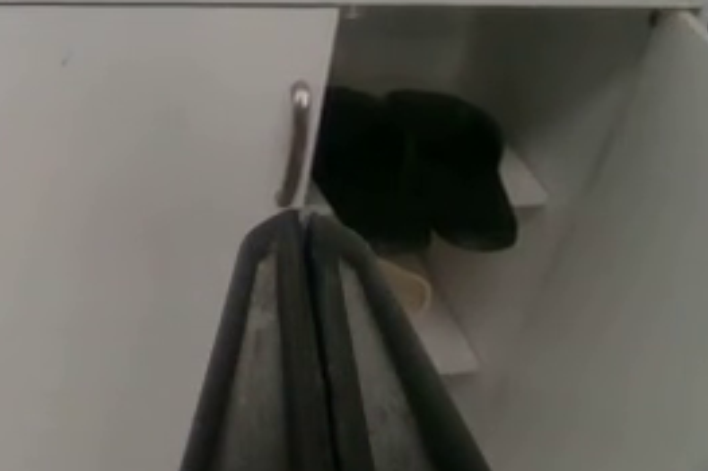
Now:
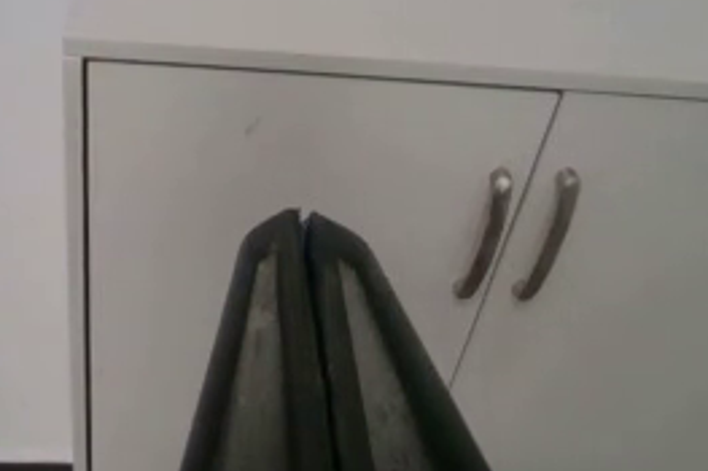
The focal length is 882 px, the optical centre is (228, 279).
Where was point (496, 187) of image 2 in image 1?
[296, 99]
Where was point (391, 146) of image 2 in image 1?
[201, 69]
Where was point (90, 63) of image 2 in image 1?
out of view
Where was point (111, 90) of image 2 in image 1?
out of view
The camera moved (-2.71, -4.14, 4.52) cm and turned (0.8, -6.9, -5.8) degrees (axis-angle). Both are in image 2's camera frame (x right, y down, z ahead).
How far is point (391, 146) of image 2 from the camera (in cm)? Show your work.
In image 1: (201, 69)
Lens distortion: small
With the camera's turn undone = (201, 69) rotated by (-0.8, 6.9, 5.8) degrees = (328, 85)
Parallax in x = 328 - 391 = -63 px
Pixels from centre = 328 - 228 = 100 px
Depth = (focal length * move right - pixels from centre * move ahead) / parallax = (882 * (-2.71) - 100 * 4.52) / (-63) = (-2390.22 - 452) / (-63) = -2842.22 / (-63) = 45.1 cm
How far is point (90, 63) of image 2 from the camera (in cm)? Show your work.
In image 1: out of view, so can't triangulate
Depth by eye ~ 39.6 cm
